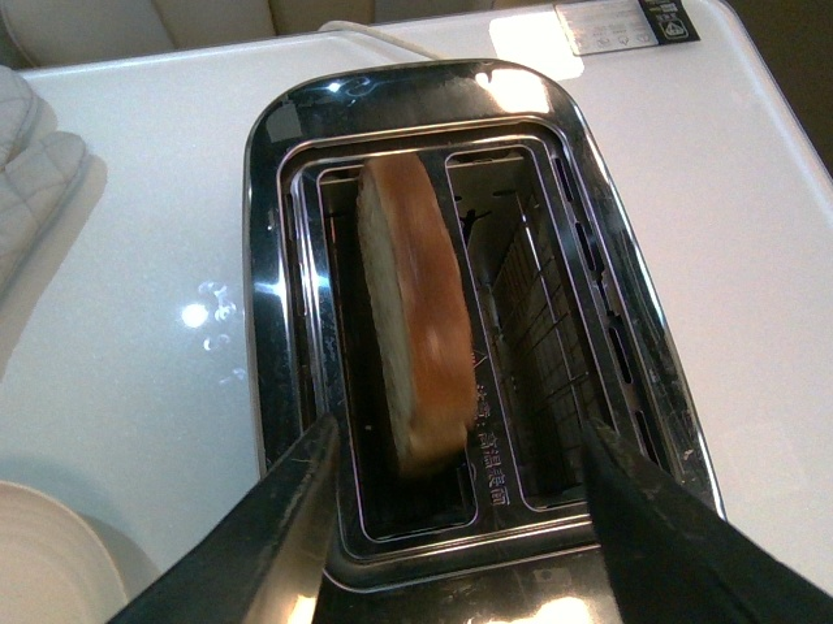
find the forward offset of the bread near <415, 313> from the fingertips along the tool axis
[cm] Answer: 6.0 cm.
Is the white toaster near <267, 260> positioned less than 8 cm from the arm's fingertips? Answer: Nope.
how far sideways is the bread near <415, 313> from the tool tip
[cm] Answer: Left by 0.8 cm.
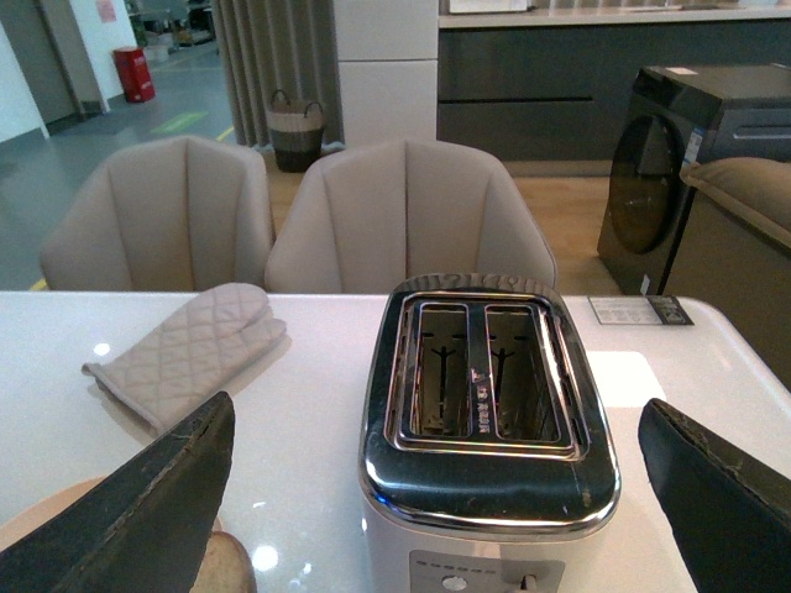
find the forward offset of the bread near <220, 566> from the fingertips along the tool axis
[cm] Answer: 14.0 cm.
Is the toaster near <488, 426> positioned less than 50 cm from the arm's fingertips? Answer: Yep.
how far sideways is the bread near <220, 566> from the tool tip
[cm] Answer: Left by 13.9 cm.
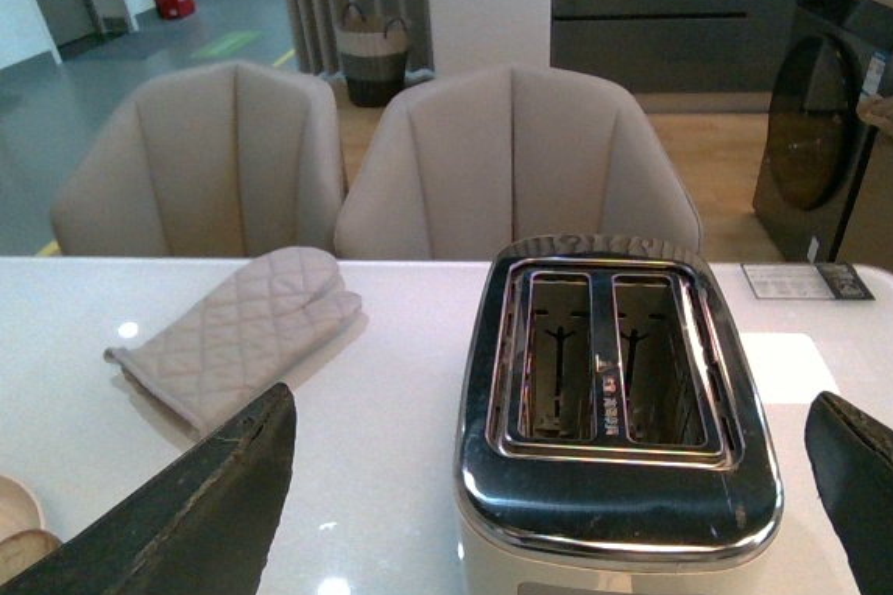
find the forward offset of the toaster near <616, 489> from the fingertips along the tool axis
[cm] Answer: 11.1 cm.
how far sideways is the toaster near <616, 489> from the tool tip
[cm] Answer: Right by 4.3 cm.
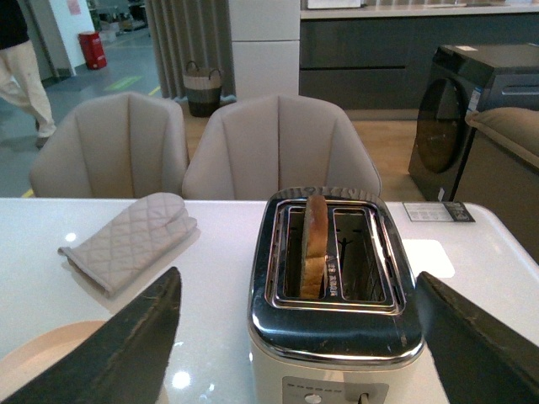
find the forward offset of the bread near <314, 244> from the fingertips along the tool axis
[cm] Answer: 17.8 cm.
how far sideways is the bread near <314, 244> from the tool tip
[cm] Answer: Right by 3.3 cm.
